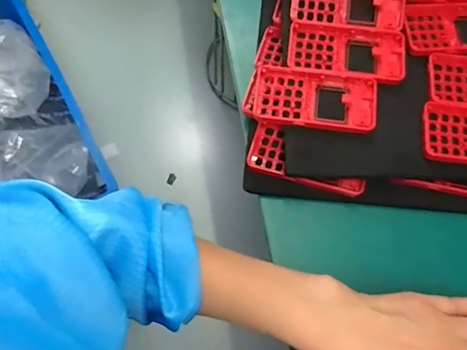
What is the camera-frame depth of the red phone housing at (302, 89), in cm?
46.8
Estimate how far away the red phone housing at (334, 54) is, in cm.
48.9
